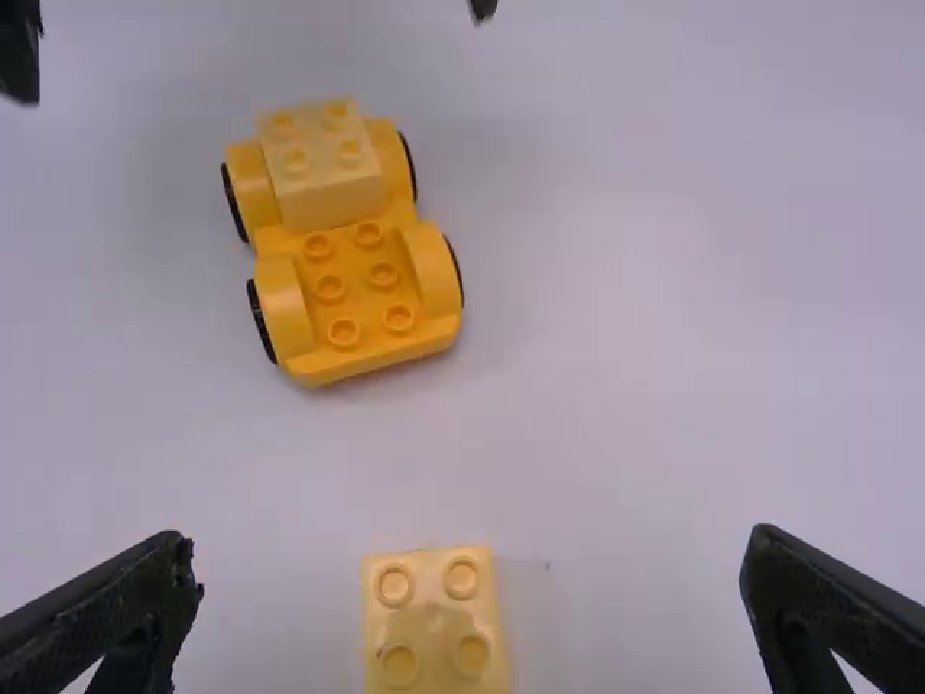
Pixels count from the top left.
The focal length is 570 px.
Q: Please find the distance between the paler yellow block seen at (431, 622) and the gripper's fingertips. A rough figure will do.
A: about 46 mm
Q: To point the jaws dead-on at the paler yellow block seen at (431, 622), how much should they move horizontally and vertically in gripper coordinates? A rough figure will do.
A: left: 8 mm, then down: 40 mm
